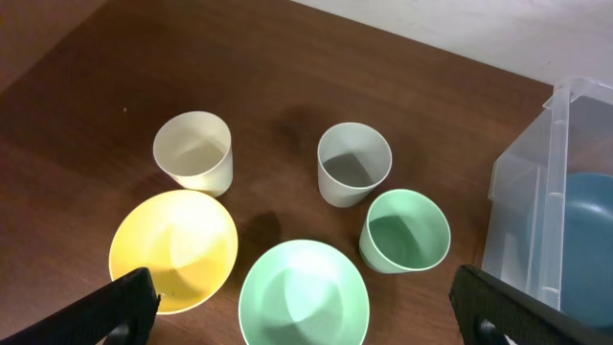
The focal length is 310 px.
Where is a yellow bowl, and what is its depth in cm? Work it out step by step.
Pixel: (175, 239)
Edge pixels: (130, 214), (222, 283)
Apparent size = √((222 − 130)² + (283 − 214)²) = 115 px
True size ≈ 11.8 cm
Depth = focal length × true size / apparent size = 310 × 11.8 / 115 = 31.8 cm
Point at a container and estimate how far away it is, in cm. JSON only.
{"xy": [560, 149], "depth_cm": 25.9}
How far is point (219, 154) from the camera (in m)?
0.369
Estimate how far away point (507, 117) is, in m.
0.463
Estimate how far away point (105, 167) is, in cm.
39.0
